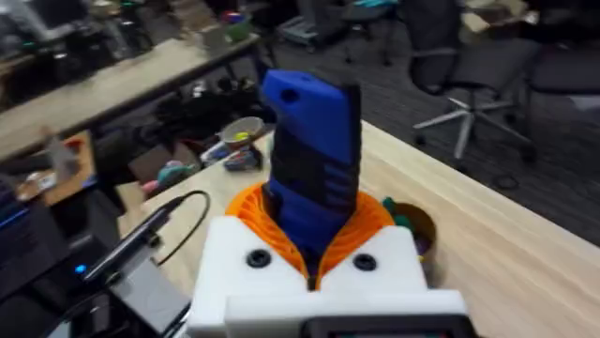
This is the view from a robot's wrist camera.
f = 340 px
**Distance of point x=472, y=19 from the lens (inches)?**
About 114.9 inches.

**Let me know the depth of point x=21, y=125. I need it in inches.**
85.0 inches, roughly.

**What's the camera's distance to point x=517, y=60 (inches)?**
About 69.3 inches from the camera.

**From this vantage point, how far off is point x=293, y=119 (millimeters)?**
150 millimeters.

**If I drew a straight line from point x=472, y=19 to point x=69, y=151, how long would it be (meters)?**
Around 3.067 meters, point to point.

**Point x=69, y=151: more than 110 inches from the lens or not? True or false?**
false

